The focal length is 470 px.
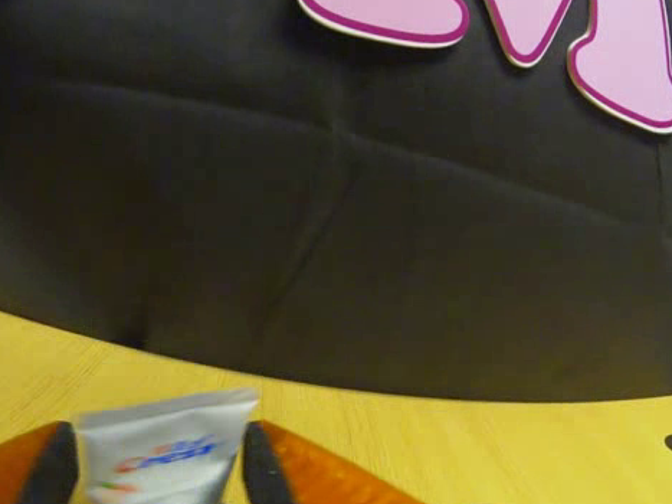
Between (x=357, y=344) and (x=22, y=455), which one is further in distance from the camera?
(x=357, y=344)

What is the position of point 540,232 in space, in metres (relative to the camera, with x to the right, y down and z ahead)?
(0.166, -0.014, 0.342)

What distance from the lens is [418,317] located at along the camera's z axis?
14.67 inches

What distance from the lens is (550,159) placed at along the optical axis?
0.32m

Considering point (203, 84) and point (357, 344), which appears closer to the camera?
point (203, 84)

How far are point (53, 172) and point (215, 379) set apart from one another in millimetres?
242

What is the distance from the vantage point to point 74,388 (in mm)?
305

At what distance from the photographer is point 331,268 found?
1.130ft

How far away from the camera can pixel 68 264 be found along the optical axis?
334 millimetres

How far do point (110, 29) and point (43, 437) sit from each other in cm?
27.9

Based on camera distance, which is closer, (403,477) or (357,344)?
(403,477)

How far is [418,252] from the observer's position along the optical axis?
13.47 inches

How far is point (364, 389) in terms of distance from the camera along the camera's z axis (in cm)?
41.8

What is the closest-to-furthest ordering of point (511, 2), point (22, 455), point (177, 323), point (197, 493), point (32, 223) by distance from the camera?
point (22, 455)
point (197, 493)
point (511, 2)
point (32, 223)
point (177, 323)

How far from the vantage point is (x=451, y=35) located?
0.888 feet

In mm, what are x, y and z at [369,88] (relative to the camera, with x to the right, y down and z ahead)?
(27, -117, 284)

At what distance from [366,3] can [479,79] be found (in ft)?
0.31

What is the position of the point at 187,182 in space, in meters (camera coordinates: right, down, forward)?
(-0.102, -0.055, 0.304)

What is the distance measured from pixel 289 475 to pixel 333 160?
237 millimetres

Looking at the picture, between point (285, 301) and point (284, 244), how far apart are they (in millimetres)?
56

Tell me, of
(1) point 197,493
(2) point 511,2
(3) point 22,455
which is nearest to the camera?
(3) point 22,455

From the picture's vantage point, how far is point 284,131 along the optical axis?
293 millimetres

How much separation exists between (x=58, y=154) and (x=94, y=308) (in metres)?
0.16
